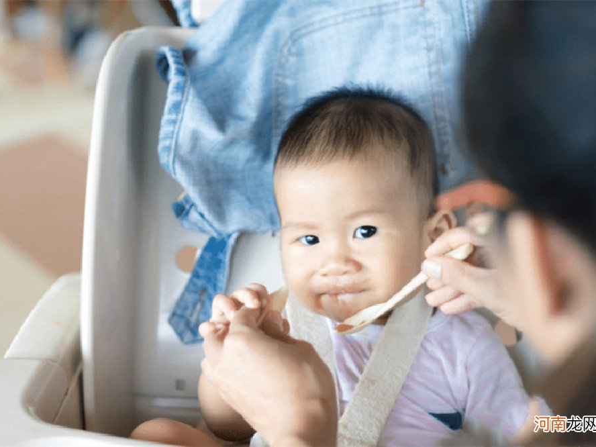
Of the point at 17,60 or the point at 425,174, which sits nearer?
the point at 425,174

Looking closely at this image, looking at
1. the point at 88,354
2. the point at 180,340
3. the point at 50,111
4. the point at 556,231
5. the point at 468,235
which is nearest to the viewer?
the point at 556,231

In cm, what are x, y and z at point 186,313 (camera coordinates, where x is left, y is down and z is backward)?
(9, 7, -61)

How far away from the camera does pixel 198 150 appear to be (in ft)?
1.91

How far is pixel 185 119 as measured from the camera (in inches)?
22.8

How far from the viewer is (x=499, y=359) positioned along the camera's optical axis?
484 millimetres

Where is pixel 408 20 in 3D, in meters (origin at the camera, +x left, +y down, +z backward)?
(-0.08, -0.15, -0.55)

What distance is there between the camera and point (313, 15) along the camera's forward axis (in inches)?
22.7

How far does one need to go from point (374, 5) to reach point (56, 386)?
0.36 m

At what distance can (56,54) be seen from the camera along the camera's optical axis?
1.59 metres

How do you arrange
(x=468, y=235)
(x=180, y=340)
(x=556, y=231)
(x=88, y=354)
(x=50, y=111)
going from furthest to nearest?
(x=50, y=111) > (x=180, y=340) > (x=88, y=354) > (x=468, y=235) > (x=556, y=231)

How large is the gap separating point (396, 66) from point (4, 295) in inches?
29.0

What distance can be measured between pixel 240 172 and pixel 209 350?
0.17m

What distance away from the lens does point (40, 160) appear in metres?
1.36

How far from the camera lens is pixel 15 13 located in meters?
1.53

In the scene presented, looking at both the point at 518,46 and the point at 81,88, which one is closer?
the point at 518,46

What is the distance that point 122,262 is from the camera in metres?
0.57

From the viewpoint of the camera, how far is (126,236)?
0.58m

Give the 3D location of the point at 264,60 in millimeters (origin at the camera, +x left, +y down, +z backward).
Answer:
(26, -127, -582)

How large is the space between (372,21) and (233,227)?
192 millimetres

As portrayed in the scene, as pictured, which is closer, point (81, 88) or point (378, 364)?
point (378, 364)

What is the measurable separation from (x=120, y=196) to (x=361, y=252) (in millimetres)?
190

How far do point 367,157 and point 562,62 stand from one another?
143mm
